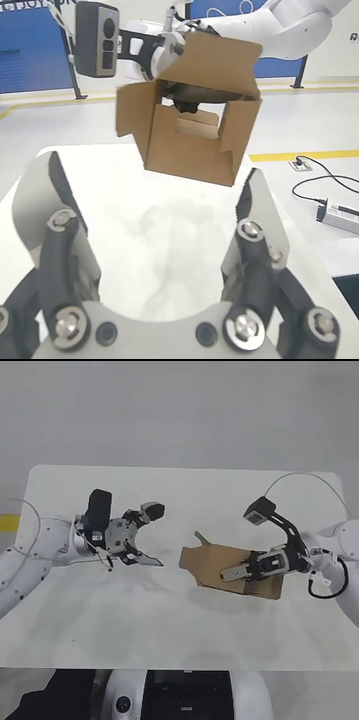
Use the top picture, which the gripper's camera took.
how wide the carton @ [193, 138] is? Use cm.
10.1 centimetres.
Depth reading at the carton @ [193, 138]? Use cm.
19.4 centimetres.
